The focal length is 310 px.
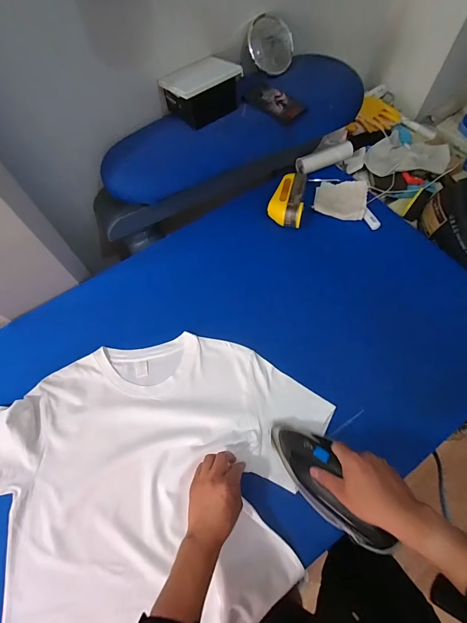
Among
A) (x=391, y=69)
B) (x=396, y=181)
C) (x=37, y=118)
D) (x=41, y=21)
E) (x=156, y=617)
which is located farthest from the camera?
(x=391, y=69)

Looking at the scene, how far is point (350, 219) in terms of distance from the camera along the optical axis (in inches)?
33.07

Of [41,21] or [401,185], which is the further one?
[401,185]

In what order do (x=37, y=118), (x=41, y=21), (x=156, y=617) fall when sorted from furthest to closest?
(x=37, y=118), (x=41, y=21), (x=156, y=617)

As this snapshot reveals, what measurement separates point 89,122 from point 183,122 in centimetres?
20.2

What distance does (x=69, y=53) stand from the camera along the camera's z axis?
1.966ft

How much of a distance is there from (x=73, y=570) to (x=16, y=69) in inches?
35.65

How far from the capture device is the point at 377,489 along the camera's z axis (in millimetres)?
416

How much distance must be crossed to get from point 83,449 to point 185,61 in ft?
2.813

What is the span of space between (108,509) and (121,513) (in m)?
0.026

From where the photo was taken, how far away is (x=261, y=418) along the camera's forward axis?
629mm

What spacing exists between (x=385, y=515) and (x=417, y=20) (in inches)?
53.71

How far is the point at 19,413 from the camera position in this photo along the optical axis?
62.3 cm

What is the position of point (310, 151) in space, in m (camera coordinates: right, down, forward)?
(0.228, -0.472, 0.929)

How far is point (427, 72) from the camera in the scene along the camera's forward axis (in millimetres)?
1065

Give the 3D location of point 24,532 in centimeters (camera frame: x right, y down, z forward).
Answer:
(-37.7, 39.8, 56.6)

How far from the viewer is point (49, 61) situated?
23.44 inches

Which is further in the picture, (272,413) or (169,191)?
(169,191)

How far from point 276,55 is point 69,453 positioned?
102.8 centimetres

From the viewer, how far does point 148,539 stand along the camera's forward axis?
0.557 metres

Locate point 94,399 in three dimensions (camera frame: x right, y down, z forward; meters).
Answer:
(-0.293, 0.185, 0.664)

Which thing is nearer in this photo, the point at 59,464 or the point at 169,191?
the point at 59,464

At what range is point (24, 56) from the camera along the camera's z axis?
574 mm
